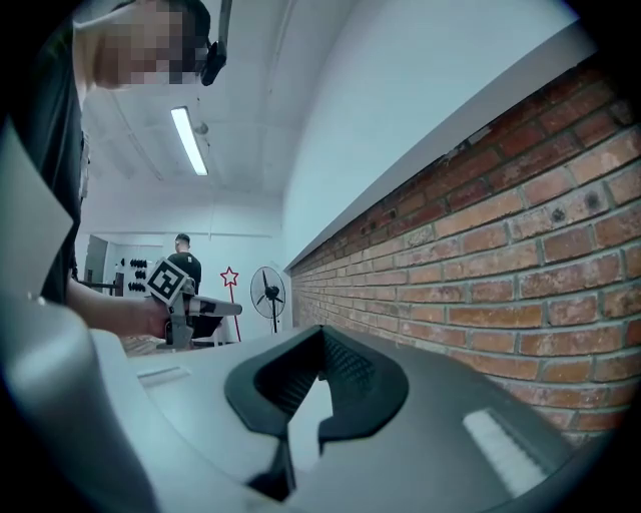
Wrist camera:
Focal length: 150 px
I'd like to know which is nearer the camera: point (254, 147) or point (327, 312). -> Point (327, 312).
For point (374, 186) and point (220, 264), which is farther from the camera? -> Point (220, 264).
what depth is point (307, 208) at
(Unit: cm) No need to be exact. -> About 112 centimetres.
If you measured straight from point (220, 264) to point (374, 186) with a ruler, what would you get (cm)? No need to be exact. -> About 292 centimetres.
